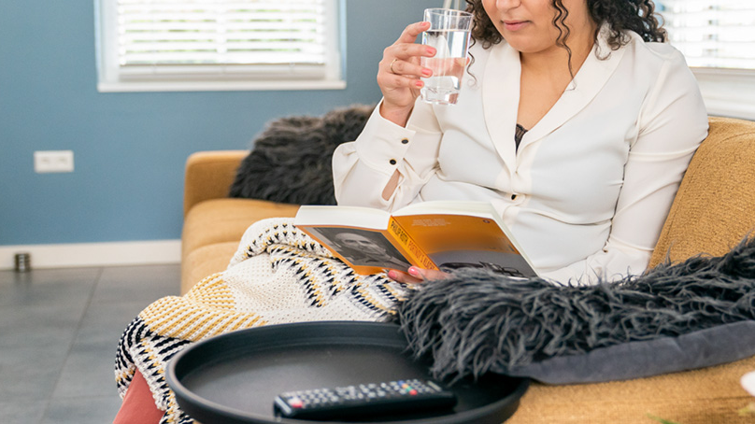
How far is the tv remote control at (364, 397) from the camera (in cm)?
78.0
